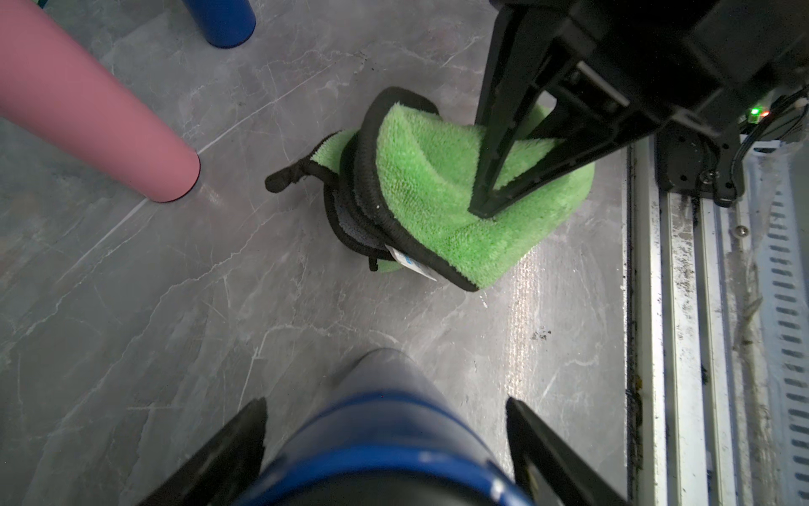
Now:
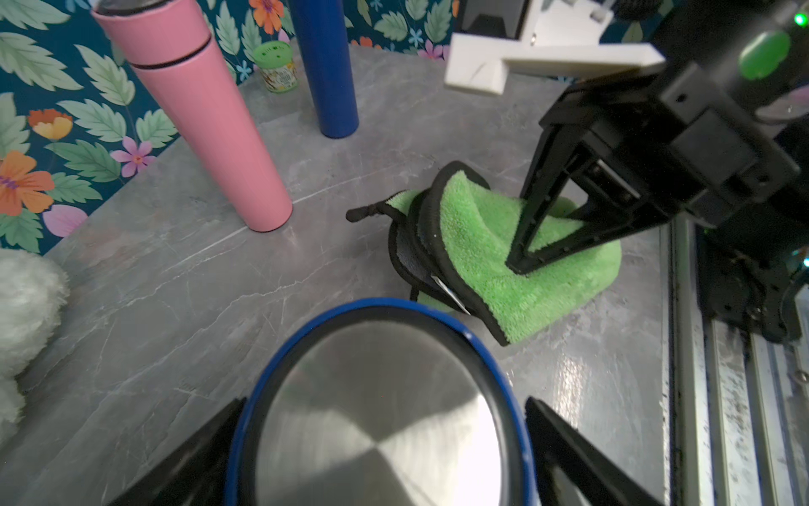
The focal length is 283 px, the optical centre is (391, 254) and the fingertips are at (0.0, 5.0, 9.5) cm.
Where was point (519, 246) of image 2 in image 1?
[482, 188]
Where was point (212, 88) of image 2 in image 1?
out of view
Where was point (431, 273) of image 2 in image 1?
[384, 242]
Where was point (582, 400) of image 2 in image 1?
[553, 304]
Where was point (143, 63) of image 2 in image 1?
out of view
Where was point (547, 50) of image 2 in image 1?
out of view
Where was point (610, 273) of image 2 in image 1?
[583, 191]
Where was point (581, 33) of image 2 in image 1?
out of view
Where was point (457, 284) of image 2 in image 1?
[416, 252]
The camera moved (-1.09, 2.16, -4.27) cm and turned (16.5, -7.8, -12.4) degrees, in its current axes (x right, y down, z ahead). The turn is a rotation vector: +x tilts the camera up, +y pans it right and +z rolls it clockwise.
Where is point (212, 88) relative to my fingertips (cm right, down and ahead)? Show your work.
Same point in image 1: out of view, so can't triangulate
Depth ≈ 23.3 cm
Right of the camera ≈ -14.7 cm
Down from the camera ≈ -12.8 cm
Offset = (right, down, depth) − fingertips = (-14.7, -12.8, 23.3) − (0.0, 5.0, 9.5) = (-14.7, -17.8, 13.8) cm
Would closing now pinch that exact spot? no
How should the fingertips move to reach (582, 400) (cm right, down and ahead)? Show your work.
Same point in image 1: (553, 304)
Lens distortion: small, but non-square pixels can throw off triangulation
Depth ≈ 25.1 cm
Right of the camera ≈ 17.1 cm
Down from the camera ≈ 12.2 cm
Offset = (right, down, depth) − fingertips = (17.1, 12.2, 25.1) − (0.0, 5.0, 9.5) = (17.1, 7.2, 15.6) cm
Would closing now pinch that exact spot? no
